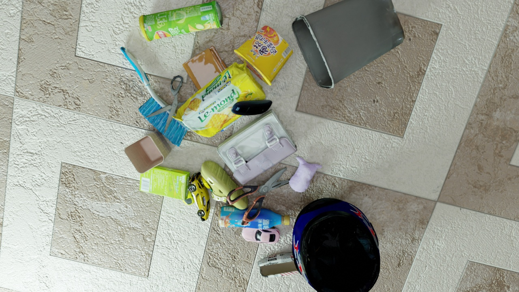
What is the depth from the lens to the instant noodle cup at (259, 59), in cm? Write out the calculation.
Edge pixels: (234, 50), (271, 85)
True span parallel to the image plane ≈ 13.9 cm
Span in the image = sqrt((271 - 234)^2 + (85 - 50)^2) = 51 px
Focal length ≈ 370 px
Depth = focal length * true span / span in the image = 370 * 13.9 / 51 = 100.8 cm
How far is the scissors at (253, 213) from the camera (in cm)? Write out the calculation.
Edge pixels: (218, 219), (290, 219)
True span parallel to the image plane ≈ 21.5 cm
Span in the image = 290 - 218 = 72 px
Depth = focal length * true span / span in the image = 370 * 21.5 / 72 = 110.5 cm
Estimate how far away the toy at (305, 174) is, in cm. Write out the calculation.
Edge pixels: (308, 162), (297, 192)
True span parallel to the image plane ≈ 9.6 cm
Span in the image = sqrt((308 - 297)^2 + (192 - 162)^2) = 32 px
Depth = focal length * true span / span in the image = 370 * 9.6 / 32 = 111.0 cm
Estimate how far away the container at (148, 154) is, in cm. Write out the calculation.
Edge pixels: (132, 163), (168, 141)
True span parallel to the image plane ≈ 12.3 cm
Span in the image = sqrt((168 - 132)^2 + (163 - 141)^2) = 42 px
Depth = focal length * true span / span in the image = 370 * 12.3 / 42 = 108.4 cm
